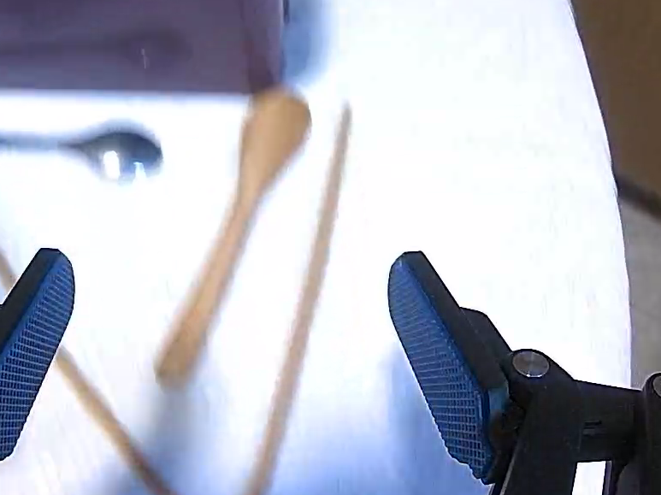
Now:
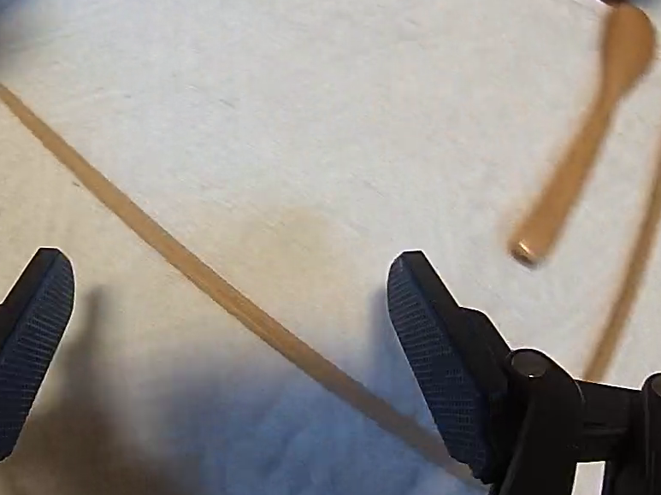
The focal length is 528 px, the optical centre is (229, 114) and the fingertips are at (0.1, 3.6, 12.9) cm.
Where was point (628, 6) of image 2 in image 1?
[276, 89]
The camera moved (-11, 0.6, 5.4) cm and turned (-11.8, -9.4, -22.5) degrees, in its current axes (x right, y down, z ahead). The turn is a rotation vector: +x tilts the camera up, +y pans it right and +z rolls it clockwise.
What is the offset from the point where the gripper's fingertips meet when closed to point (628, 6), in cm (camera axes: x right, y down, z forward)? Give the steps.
Match in image 1: (276, 89)
Lens distortion: too large to triangulate
Depth ≈ 18.6 cm
Right of the camera ≈ 18.3 cm
Down from the camera ≈ -5.0 cm
From the fingertips = (right, down, depth) - fingertips = (18.3, -5.0, 18.6) - (0.1, 3.6, 12.9) = (18.2, -8.6, 5.7) cm
Between the fingers? no
